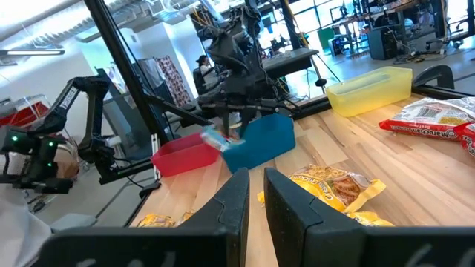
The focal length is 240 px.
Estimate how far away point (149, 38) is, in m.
4.375
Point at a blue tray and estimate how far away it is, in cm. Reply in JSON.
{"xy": [269, 136], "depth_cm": 54.8}
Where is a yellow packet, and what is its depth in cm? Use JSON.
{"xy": [340, 188], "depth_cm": 31.8}
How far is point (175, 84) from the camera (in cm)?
425.3
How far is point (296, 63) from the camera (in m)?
1.101
